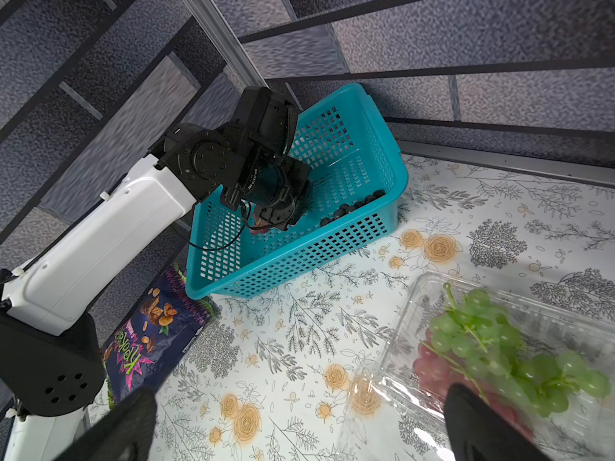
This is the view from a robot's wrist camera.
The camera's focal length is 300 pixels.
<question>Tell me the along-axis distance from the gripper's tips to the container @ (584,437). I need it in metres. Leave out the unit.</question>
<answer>0.088</answer>
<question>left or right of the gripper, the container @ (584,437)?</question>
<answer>right</answer>
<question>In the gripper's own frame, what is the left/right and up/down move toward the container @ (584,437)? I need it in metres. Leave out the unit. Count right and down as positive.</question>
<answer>(0.238, 0.163)</answer>
